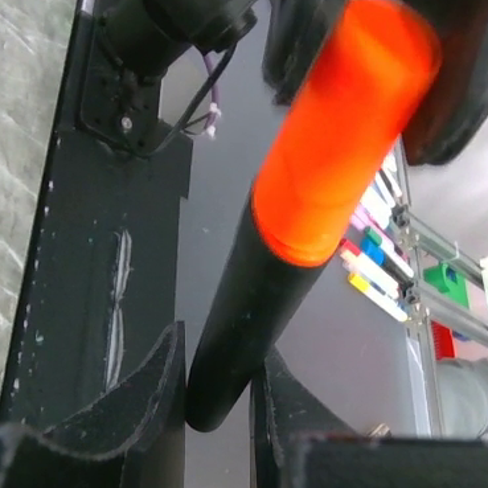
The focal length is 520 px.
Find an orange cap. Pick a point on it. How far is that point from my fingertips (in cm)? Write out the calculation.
Where the fingertips would meet: pixel (226, 341), depth ≈ 14.9 cm
Orange cap: pixel (373, 72), depth ≈ 5.9 cm
Ahead = object depth - fingertip depth = 5.9 - 14.9 = -9.0 cm
Right of the fingertips ≈ 2.0 cm
Down from the fingertips ≈ -4.1 cm
Distance = √(ahead² + right² + down²) = √((-9.0)² + 2.0² + (-4.1)²) = 10.1 cm
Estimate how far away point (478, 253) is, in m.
1.608
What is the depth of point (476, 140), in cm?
117.1
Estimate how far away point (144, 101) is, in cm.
44.2
